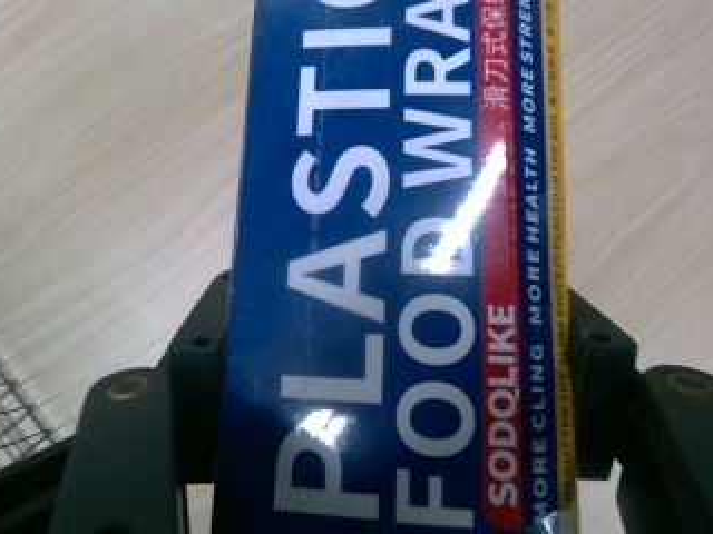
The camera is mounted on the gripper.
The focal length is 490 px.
Point <304, 510> is at a depth of 7 centimeters.
Relative to the camera, point <428, 58> sits at a depth of 8 centimeters.
From where the picture was taken, point <215, 152> is about 23 centimeters away.
The distance between the camera and point <464, 310> comes out to 7 centimeters.
In the real scene, point <428, 58> and point <36, 381> are separated by 22 centimeters, point to point.
